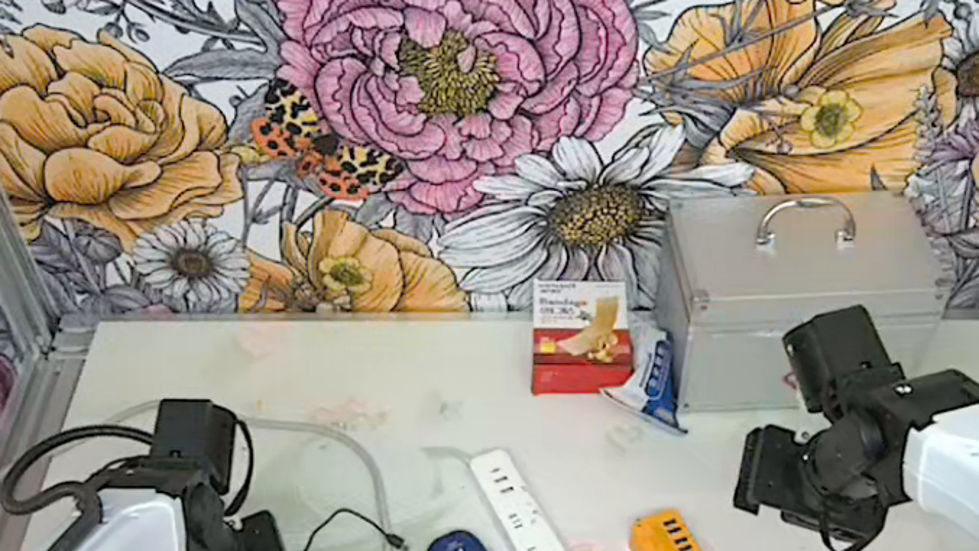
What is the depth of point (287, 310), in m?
1.27
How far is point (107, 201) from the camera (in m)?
1.16
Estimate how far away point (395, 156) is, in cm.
111.3
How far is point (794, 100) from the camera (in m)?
1.06
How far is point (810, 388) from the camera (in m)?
0.78
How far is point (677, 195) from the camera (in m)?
1.14
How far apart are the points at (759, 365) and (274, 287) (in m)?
0.55
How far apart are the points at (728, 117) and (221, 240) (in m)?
0.55
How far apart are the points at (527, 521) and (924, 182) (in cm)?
54.5
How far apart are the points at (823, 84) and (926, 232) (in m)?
0.23
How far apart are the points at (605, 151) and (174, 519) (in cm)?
62.0
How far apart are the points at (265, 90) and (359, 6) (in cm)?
13.4
